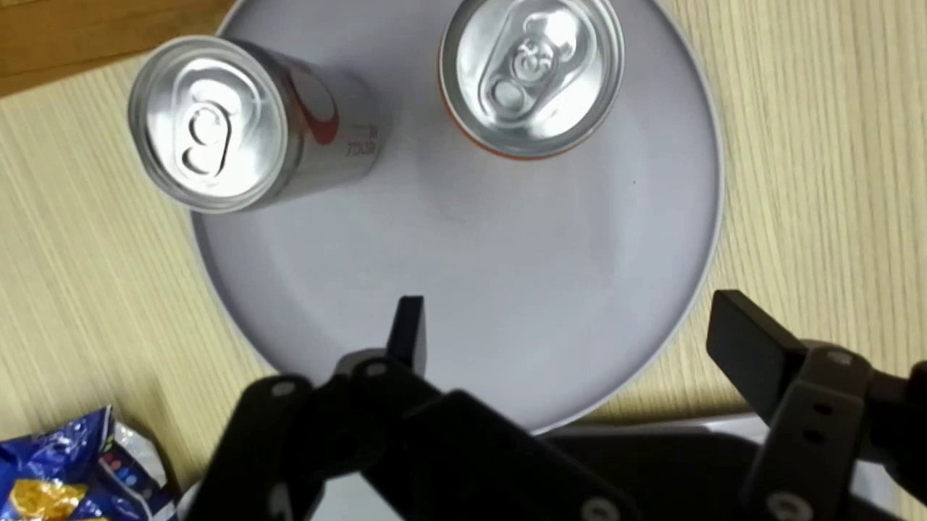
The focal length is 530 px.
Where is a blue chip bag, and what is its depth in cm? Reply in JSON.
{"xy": [82, 472], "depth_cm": 29.0}
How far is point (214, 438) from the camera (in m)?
0.326
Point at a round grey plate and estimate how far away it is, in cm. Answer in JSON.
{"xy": [552, 250], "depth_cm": 27.4}
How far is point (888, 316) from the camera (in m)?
0.271
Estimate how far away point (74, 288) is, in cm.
30.9
